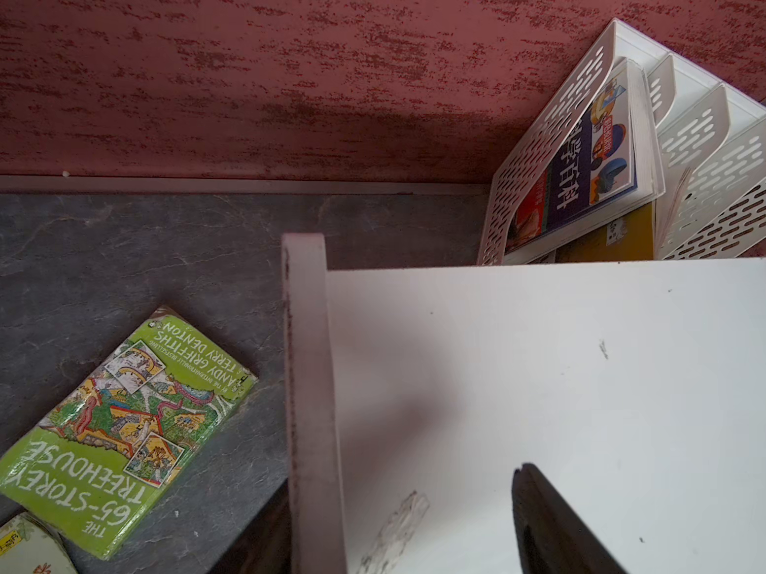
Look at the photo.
Am I, at my fingertips, closer than 62 centimeters to the green book at (94,464)?
(A) No (B) Yes
B
